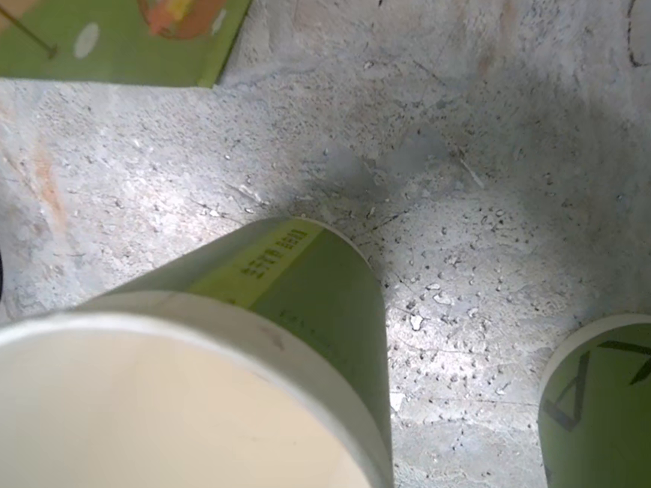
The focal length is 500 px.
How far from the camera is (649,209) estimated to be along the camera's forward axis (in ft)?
0.520

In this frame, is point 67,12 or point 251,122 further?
point 251,122

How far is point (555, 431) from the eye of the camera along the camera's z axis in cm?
14.7

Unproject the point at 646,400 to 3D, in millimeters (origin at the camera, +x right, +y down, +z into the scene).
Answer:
(80, 36, 118)

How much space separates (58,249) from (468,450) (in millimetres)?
174

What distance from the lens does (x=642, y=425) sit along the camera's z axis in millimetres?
112

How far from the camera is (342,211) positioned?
17.7 centimetres

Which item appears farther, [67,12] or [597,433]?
[597,433]

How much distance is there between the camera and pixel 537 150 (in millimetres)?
160

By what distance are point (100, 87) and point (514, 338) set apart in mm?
167

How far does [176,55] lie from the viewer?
13.6cm

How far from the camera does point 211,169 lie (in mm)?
182

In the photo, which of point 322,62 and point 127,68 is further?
point 322,62

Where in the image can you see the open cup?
[139,474]

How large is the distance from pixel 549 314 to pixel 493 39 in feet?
0.292

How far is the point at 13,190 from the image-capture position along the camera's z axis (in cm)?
19.8

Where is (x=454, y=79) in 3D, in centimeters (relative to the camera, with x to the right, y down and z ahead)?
(4.2, -4.9, 16.0)
